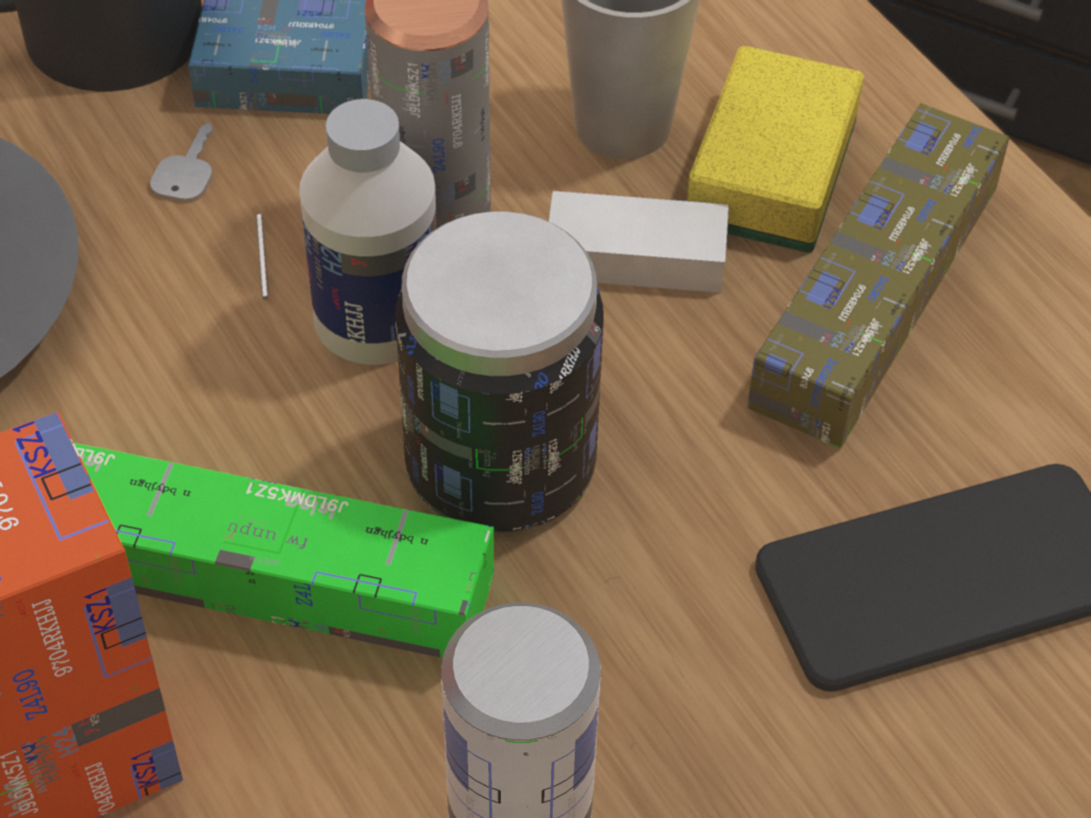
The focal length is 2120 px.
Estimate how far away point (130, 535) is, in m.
0.850
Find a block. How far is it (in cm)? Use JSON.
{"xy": [647, 239], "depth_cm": 97.5}
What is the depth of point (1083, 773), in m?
0.831
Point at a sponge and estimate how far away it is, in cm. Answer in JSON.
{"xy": [776, 145], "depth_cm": 99.7}
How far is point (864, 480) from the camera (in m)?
0.918
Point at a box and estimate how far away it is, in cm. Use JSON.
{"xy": [876, 275], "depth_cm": 94.2}
